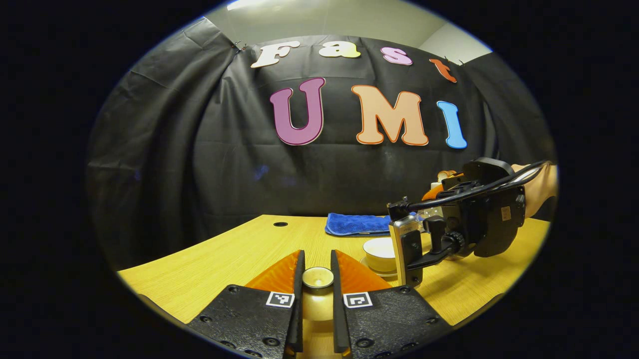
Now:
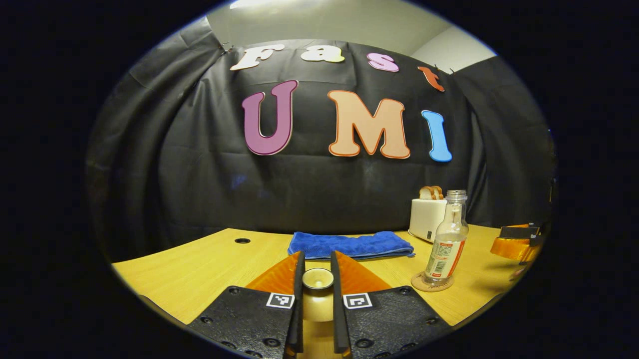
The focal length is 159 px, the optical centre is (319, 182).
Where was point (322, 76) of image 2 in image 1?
[343, 71]
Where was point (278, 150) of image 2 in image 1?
[311, 140]
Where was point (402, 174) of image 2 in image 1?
[422, 160]
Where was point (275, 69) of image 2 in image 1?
[296, 66]
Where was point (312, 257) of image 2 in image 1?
[347, 233]
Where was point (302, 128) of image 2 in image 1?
[331, 120]
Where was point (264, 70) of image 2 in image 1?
[286, 67]
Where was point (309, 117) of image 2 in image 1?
[337, 110]
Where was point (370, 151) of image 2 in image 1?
[393, 139]
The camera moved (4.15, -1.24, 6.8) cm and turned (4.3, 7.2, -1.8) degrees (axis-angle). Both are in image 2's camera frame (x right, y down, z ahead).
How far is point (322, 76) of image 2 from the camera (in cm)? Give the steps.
Match in image 1: (343, 71)
Lens distortion: too large to triangulate
Depth ≈ 58.1 cm
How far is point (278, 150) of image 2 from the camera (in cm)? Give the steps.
Match in image 1: (311, 140)
Lens distortion: too large to triangulate
Depth ≈ 54.3 cm
